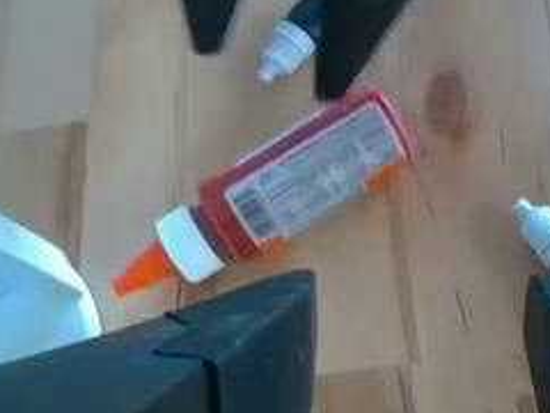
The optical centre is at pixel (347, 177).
Estimate the camera-relative 3D coordinates of the orange bottle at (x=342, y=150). Units: centimetres. Axes: x right, y down, z forward.
=> (-0.6, -1.0, 27.0)
